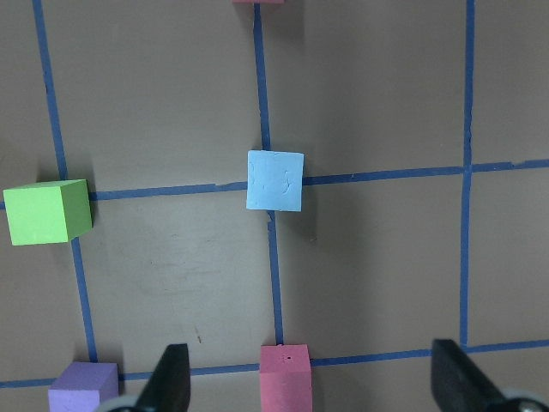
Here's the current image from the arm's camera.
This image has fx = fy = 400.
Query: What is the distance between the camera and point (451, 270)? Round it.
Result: Around 50 centimetres
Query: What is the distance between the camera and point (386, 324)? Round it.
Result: Around 51 centimetres
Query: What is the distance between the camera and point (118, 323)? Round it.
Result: Around 50 centimetres
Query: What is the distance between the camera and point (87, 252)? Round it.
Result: Around 49 centimetres
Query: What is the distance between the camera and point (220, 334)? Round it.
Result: Around 51 centimetres
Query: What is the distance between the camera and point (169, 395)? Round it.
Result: Around 12 centimetres
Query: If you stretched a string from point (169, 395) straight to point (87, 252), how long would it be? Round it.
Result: Around 42 centimetres
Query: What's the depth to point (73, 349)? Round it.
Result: Around 51 centimetres
